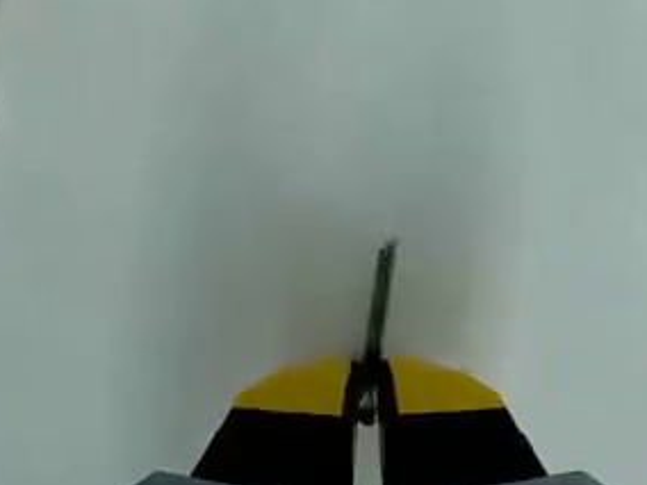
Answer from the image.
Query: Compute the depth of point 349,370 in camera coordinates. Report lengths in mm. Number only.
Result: 111
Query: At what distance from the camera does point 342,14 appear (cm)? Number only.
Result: 13.1
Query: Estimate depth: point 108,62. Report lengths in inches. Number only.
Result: 5.1
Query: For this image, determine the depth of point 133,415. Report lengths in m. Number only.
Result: 0.130
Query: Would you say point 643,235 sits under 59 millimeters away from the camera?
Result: No
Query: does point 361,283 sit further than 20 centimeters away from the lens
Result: No
